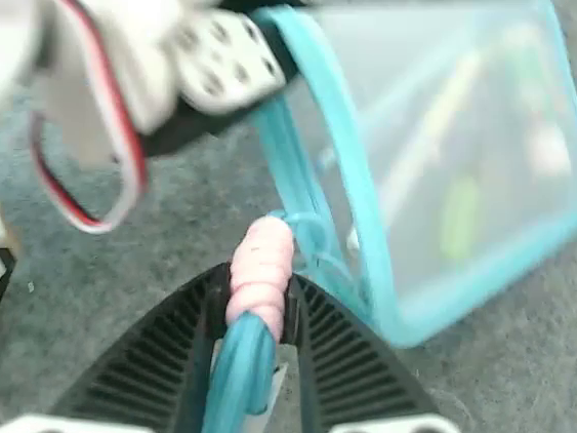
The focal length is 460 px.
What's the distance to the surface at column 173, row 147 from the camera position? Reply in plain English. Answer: The depth of the surface at column 173, row 147 is 11.6 cm.
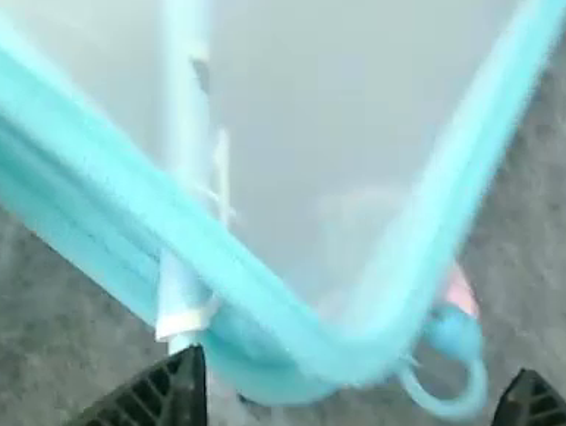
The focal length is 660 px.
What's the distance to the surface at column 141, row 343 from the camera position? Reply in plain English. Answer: The depth of the surface at column 141, row 343 is 21.1 cm.
